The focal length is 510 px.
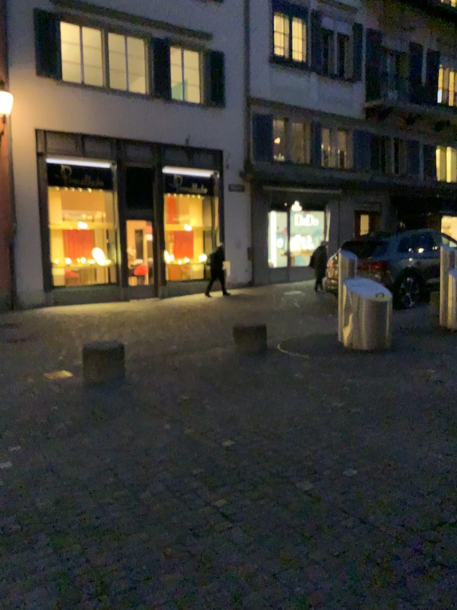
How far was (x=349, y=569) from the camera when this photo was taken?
2158mm

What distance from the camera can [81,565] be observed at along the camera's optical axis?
7.43ft

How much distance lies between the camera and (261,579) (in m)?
2.11

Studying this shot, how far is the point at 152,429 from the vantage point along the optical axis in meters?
4.07

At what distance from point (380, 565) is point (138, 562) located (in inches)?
41.6

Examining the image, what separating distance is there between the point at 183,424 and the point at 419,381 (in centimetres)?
237

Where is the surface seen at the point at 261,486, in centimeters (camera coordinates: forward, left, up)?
(296, -20, -109)

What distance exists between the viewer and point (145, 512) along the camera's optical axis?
2707 mm

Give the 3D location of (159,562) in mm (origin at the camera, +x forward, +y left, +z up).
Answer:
(2254, 301, -1166)

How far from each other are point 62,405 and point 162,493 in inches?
87.1

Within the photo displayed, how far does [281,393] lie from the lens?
4863 millimetres

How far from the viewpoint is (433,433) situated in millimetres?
3584

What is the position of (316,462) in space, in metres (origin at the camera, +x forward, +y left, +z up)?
(3.25, -0.57, -1.04)

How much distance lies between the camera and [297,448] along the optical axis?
351 cm

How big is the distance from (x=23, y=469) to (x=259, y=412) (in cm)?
190

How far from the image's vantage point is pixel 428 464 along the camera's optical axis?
122 inches
